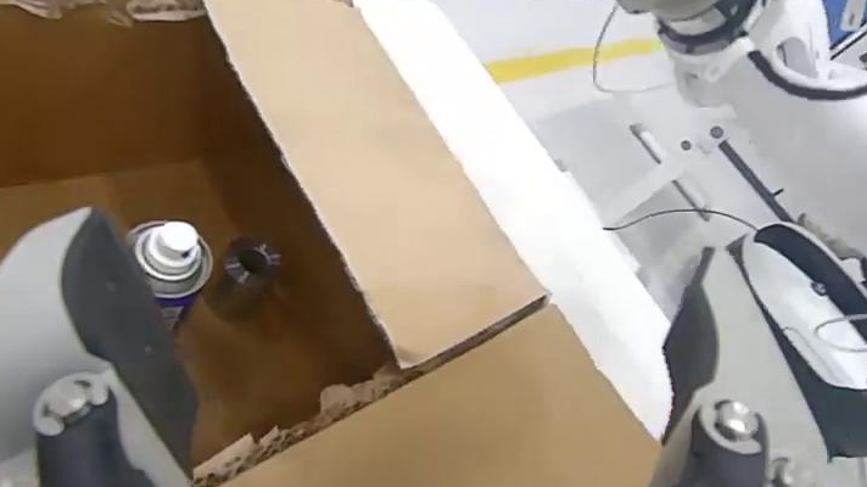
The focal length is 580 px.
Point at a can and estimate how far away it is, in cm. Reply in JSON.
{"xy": [173, 255], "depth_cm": 27.6}
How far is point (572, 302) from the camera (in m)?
0.607
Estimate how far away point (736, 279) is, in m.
0.109
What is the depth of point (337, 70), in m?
0.342
